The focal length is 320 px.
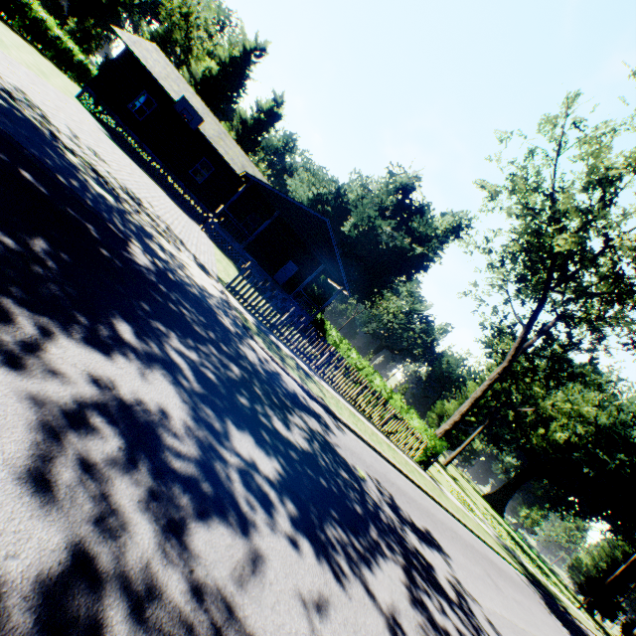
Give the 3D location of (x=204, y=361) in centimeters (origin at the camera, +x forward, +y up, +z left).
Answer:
(489, -66, 175)

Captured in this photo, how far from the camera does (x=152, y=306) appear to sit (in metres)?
4.88

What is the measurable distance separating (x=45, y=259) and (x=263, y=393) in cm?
379

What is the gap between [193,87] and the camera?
149 ft

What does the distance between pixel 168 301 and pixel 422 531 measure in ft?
25.6

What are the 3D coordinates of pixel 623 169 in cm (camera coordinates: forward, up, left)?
(1515, 708, -1456)

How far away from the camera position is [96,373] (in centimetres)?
282

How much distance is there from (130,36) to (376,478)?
28.3m

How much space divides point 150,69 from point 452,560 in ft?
92.2

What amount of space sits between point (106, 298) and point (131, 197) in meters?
7.94

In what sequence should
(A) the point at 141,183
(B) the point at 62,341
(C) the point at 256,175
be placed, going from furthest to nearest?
(C) the point at 256,175, (A) the point at 141,183, (B) the point at 62,341

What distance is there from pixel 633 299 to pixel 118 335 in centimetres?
2163

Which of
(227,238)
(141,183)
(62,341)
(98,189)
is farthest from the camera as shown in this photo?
(227,238)

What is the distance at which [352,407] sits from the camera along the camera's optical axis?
13281mm

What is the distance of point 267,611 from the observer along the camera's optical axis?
2369 millimetres

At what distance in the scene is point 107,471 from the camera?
2184mm

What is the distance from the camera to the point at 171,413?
10.6 ft

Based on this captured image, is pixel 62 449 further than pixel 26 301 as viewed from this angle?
No

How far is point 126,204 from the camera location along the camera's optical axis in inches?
346

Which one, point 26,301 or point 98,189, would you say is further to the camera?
point 98,189

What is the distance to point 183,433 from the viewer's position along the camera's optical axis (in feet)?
10.3

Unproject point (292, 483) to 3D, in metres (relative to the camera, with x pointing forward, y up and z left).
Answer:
(4.19, -2.18, 0.33)

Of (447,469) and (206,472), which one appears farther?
(447,469)
